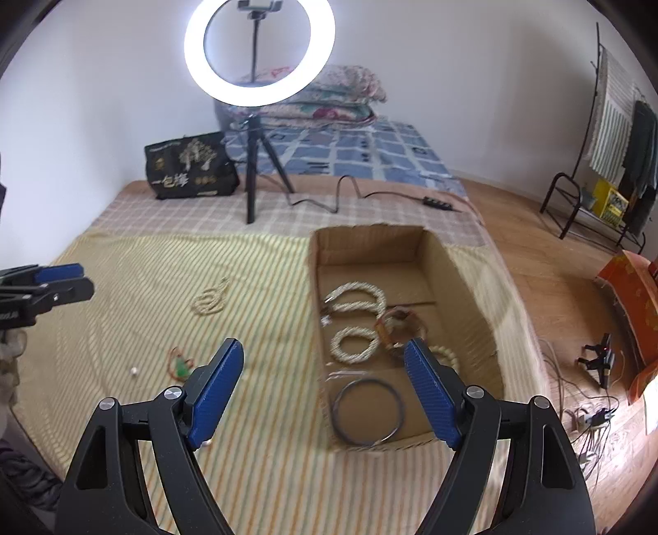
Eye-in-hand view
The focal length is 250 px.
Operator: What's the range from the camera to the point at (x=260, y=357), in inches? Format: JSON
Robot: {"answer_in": 10.2}
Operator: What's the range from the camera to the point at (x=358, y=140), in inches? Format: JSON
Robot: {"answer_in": 35.6}
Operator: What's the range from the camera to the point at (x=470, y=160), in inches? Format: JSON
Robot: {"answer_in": 55.6}
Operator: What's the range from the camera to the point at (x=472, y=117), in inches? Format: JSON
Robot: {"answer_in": 47.2}
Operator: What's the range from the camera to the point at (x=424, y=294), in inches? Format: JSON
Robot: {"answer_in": 12.5}
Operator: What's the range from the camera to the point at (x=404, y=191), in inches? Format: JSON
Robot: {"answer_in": 21.5}
